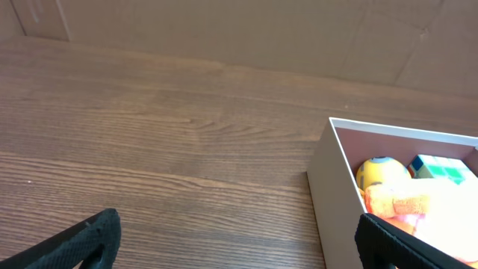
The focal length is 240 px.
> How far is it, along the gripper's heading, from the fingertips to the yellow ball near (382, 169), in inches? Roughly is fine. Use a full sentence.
The approach depth from the fingertips to the yellow ball near (382, 169) is about 7 in.
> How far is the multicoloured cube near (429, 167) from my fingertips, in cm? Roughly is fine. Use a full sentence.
Right now, the multicoloured cube near (429, 167) is 30 cm from the gripper tips.
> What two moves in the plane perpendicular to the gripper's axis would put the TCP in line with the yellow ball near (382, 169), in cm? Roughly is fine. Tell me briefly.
Go 17 cm right and 9 cm down.
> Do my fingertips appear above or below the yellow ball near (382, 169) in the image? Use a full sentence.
The fingertips appear below the yellow ball near (382, 169) in the image.
